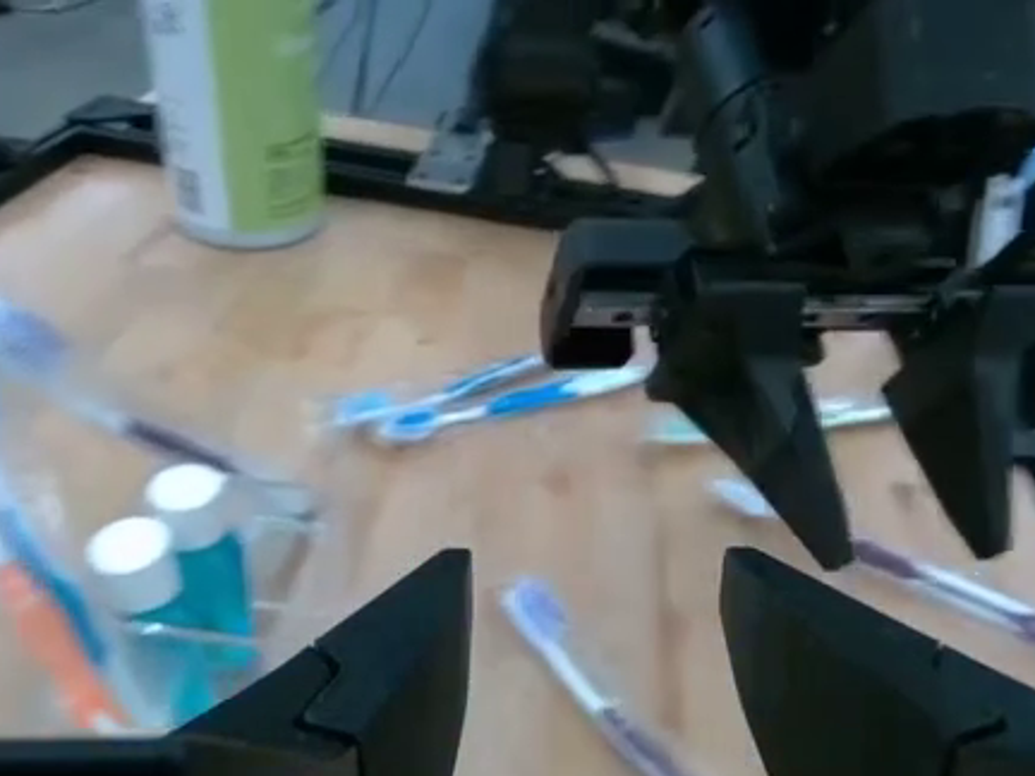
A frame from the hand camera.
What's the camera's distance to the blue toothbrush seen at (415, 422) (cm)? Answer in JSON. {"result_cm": 42.9}
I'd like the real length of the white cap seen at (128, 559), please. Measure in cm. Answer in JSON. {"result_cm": 2.9}
